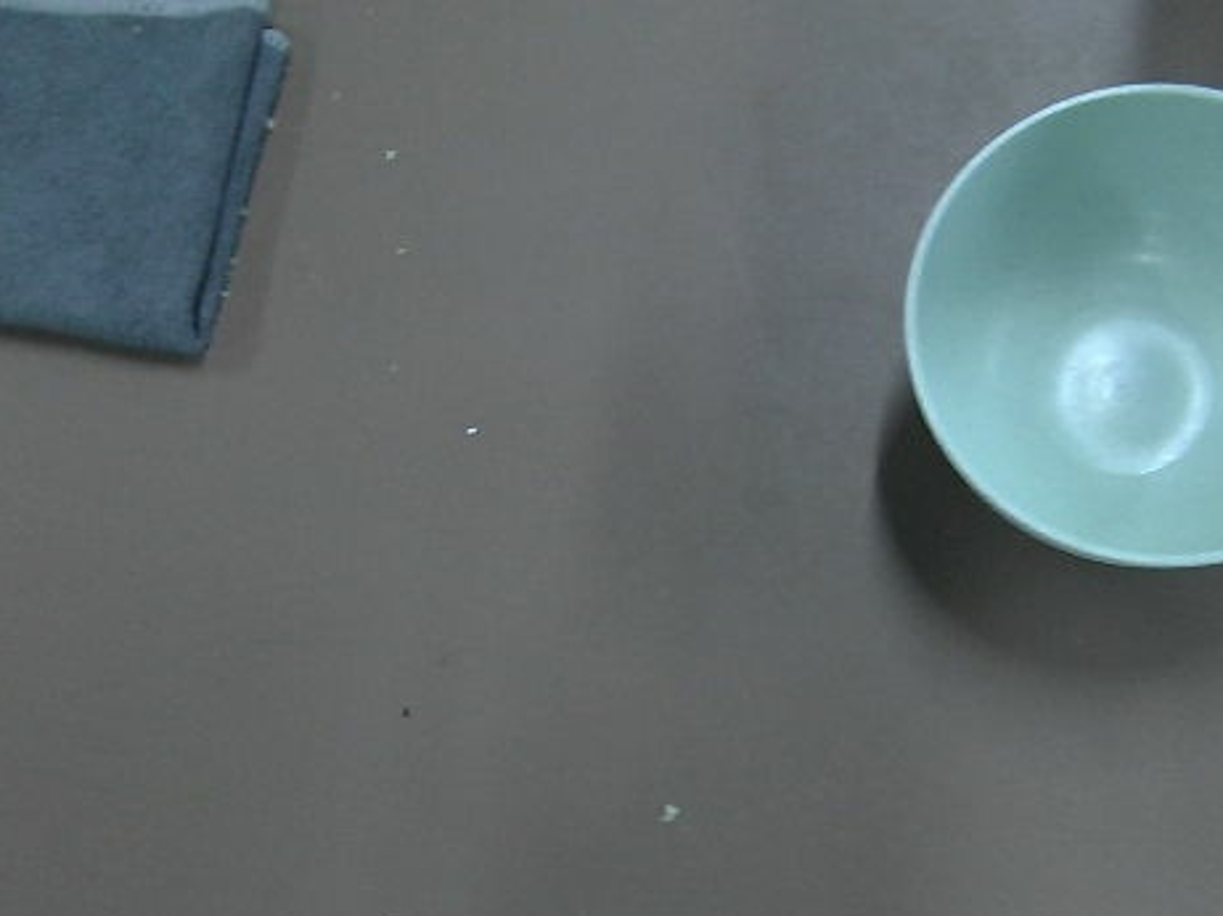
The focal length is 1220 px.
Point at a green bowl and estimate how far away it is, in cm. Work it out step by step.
Location: (1166, 316)
Endpoints: (1166, 86), (1166, 565)
Size in the image = 565 − 86 = 479 px
Real size ≈ 13.2 cm
Distance = focal length × real size / size in the image = 1220 × 13.2 / 479 = 33.6 cm
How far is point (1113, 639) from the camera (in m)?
0.368
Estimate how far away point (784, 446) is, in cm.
38.5
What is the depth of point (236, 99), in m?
0.409
